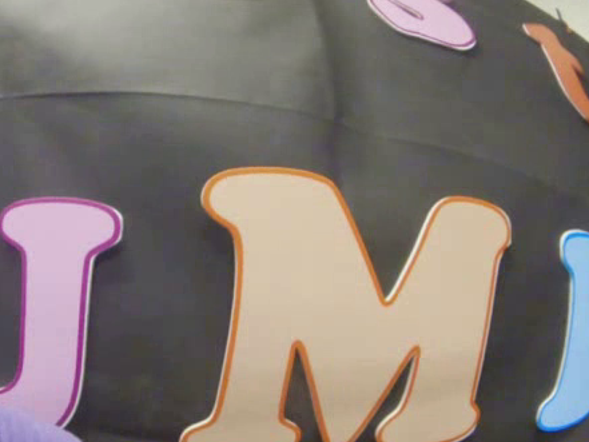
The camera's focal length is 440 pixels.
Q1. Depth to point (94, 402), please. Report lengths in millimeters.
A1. 309

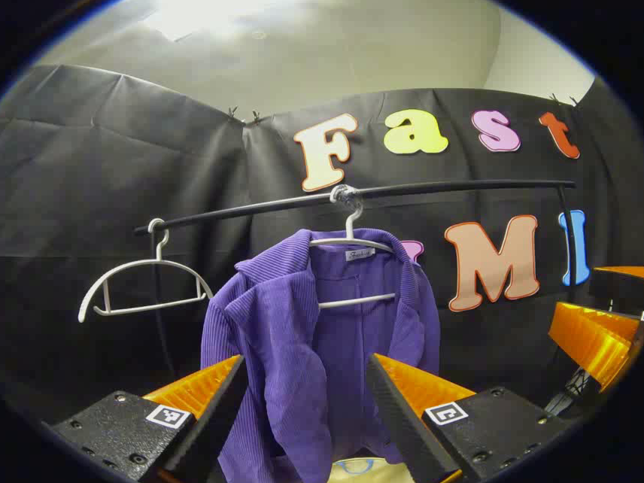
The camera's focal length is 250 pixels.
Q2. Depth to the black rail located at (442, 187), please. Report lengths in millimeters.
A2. 332

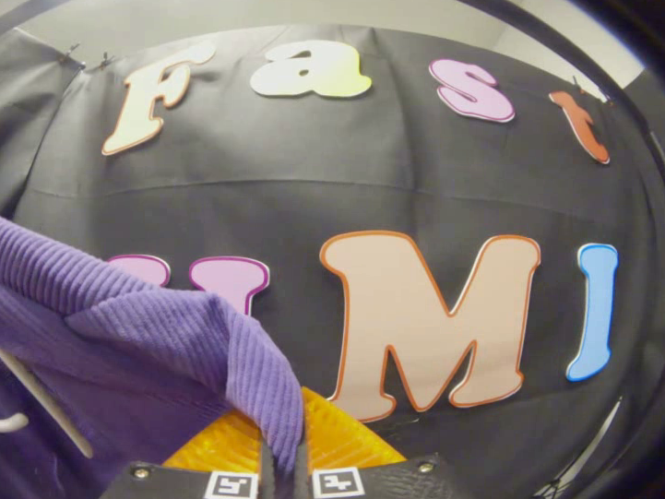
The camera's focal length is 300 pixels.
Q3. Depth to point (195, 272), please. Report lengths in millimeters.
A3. 378

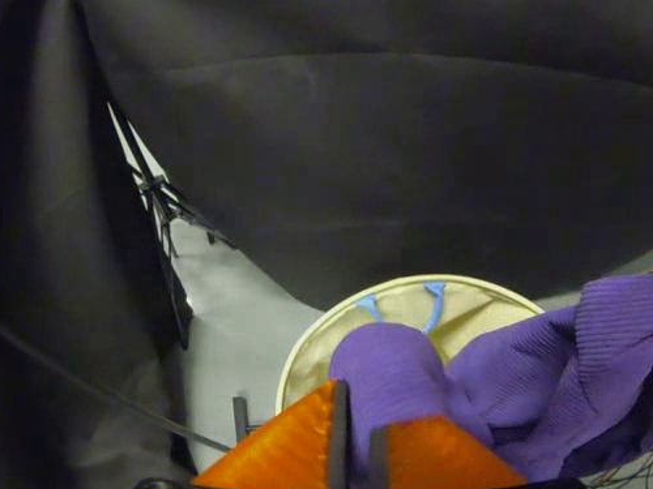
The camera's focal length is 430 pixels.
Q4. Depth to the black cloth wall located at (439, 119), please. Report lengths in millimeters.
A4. 533

